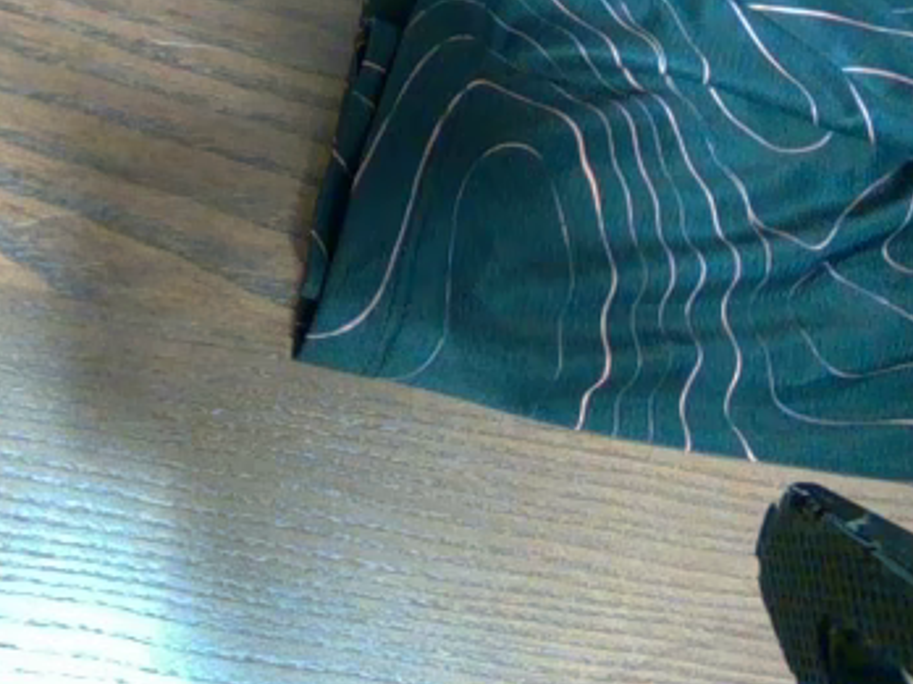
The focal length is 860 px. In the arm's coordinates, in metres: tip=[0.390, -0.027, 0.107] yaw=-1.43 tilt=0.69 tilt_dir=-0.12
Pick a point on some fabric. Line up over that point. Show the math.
Fabric: pixel (759, 195)
Where the gripper would land: (261, 466)
Gap right in the picture ~ 0.135 m
Gap up in the picture ~ 0.073 m
Picture right, in the arm's axes = (cos(yaw), sin(yaw)) = (cos(-1.43), sin(-1.43)) = (0.140, -0.990)
Picture up, in the arm's axes = (-sin(yaw), cos(yaw)) = (0.990, 0.140)
Move = gap right * picture right + gap up * picture up = 0.135 * (0.140, -0.990) + 0.073 * (0.990, 0.140) = (0.091, -0.123) m
New position = tip + move = (0.390, -0.027) + (0.091, -0.123) = (0.481, -0.150) m
Distance to move = sqrt(0.091**2 + (-0.123)**2) = 0.153 m
Already lined up (within 0.02 m)? 0.153 >= 0.02, so no
